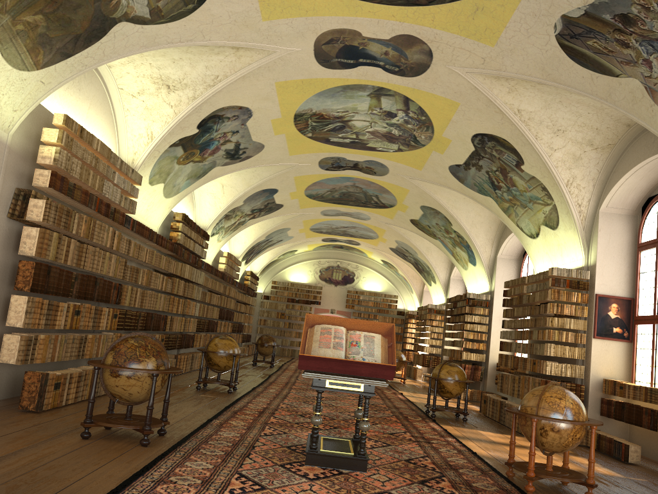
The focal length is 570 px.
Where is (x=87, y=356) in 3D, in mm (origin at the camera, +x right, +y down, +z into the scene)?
(-4794, 1938, 11320)

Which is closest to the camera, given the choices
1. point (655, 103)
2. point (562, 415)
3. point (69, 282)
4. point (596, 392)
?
point (562, 415)

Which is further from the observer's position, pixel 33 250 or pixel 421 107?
pixel 421 107

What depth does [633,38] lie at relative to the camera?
8343 mm

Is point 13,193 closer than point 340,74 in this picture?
Yes

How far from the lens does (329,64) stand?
12272 millimetres

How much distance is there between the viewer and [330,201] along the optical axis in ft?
81.7

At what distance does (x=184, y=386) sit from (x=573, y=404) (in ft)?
32.4

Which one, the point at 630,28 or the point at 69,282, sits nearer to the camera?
the point at 630,28

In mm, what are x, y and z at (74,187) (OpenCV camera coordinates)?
(-4455, -1239, 9963)

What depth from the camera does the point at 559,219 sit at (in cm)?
1400

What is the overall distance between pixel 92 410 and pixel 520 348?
35.4ft

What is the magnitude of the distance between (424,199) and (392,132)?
544 cm

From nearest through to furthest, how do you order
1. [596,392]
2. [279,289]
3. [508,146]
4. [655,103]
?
[655,103] < [596,392] < [508,146] < [279,289]

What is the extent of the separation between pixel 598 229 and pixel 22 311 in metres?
11.8

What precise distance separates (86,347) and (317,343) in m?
6.05

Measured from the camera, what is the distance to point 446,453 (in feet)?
30.6

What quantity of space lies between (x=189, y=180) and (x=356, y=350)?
34.8 feet

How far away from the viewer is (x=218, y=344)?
1425 cm

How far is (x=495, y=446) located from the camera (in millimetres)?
10878

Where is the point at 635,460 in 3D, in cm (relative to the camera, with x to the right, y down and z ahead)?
(565, 372, 1051)

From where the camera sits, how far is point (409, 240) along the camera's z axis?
28035 millimetres

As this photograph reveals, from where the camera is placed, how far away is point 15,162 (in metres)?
9.21
